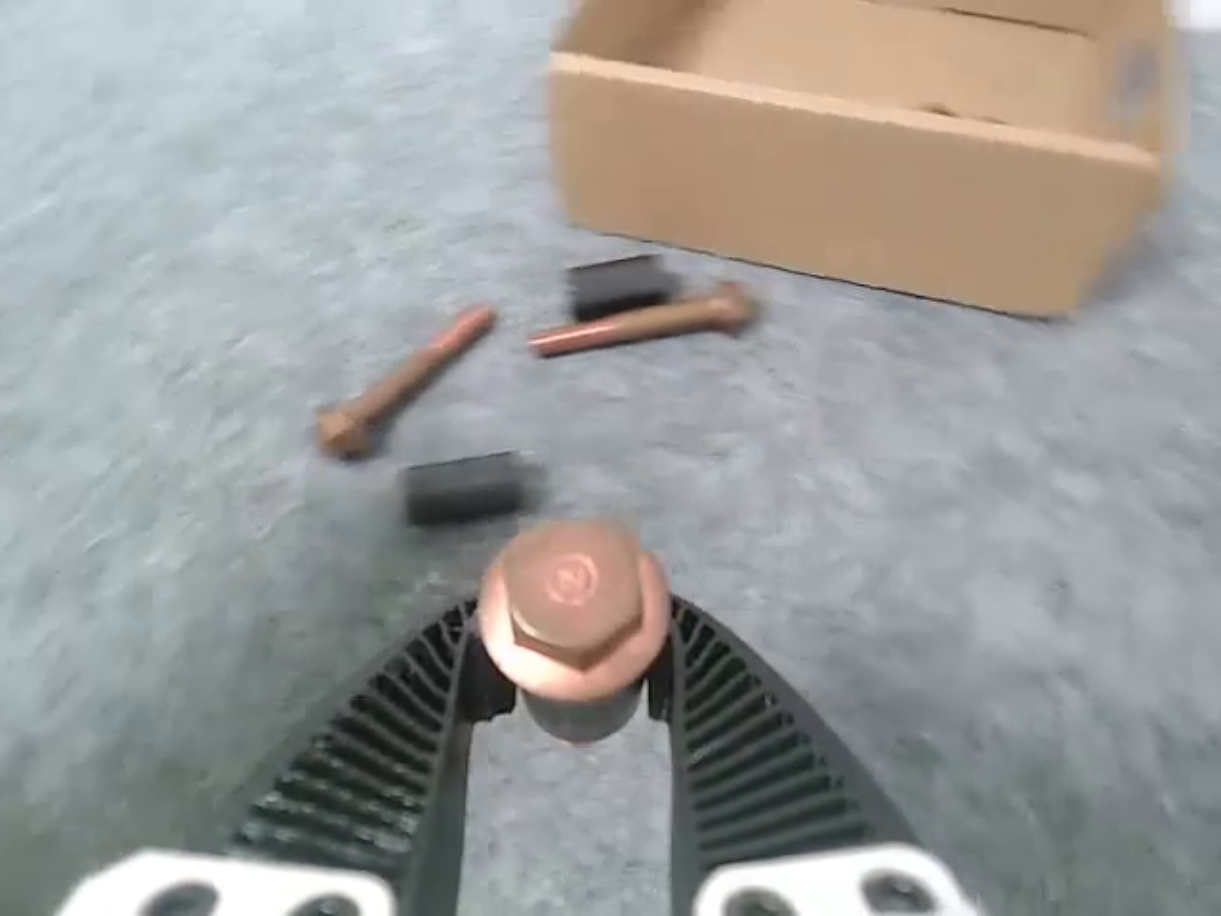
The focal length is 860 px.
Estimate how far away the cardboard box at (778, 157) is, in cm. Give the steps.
Actual size ~ 19.1 cm
Opposite edges: (554, 157), (1170, 157)
Apparent size = 1170 - 554 = 616 px
Distance = focal length * actual size / apparent size = 860 * 19.1 / 616 = 26.7 cm
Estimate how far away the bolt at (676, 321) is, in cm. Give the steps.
Actual size ~ 7.0 cm
Opposite edges: (553, 356), (750, 301)
Apparent size = sqrt((750 - 553)**2 + (356 - 301)**2) = 205 px
Distance = focal length * actual size / apparent size = 860 * 7.0 / 205 = 29.4 cm
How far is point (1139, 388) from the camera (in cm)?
28.0
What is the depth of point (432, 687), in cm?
10.0
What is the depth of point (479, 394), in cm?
29.0
